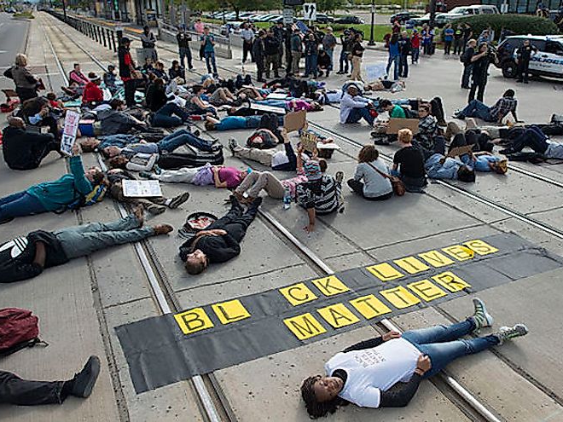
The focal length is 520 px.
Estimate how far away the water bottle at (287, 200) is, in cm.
853.9
